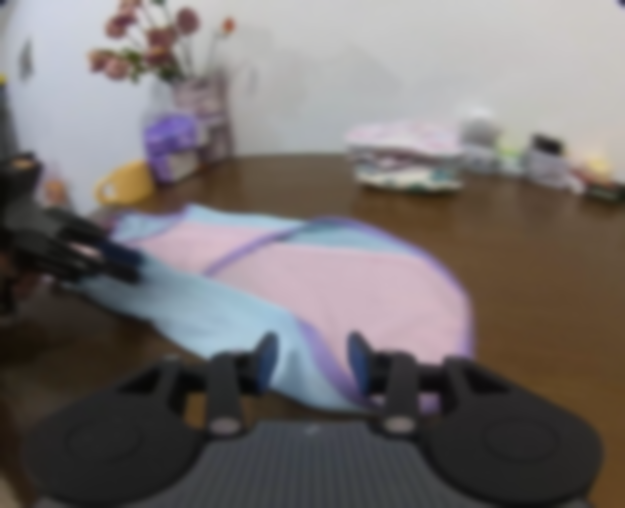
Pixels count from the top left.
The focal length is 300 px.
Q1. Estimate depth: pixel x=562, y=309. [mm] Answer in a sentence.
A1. Its depth is about 198 mm.

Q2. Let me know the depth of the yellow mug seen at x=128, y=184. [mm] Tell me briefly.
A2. Roughly 552 mm.

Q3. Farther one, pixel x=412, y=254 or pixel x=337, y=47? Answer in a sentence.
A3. Pixel x=337, y=47 is the farther one.

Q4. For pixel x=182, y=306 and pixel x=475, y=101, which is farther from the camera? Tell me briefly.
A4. Looks like pixel x=475, y=101.

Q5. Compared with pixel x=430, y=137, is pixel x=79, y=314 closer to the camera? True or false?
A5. true

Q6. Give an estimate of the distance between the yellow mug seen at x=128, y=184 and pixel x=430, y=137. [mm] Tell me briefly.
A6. Roughly 600 mm.

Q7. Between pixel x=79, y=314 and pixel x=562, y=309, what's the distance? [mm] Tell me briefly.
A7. Looks like 502 mm.

